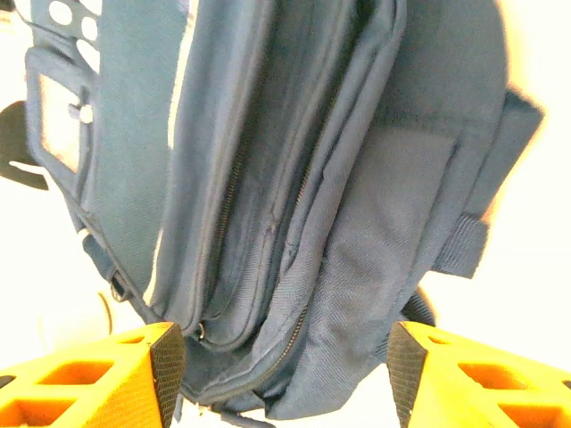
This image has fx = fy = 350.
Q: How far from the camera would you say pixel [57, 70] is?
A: 12.4 inches
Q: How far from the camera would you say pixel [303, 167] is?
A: 5.7 inches
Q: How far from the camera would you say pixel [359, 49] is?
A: 4.9 inches
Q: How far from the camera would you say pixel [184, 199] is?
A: 7.2 inches
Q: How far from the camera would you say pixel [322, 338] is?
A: 5.7 inches
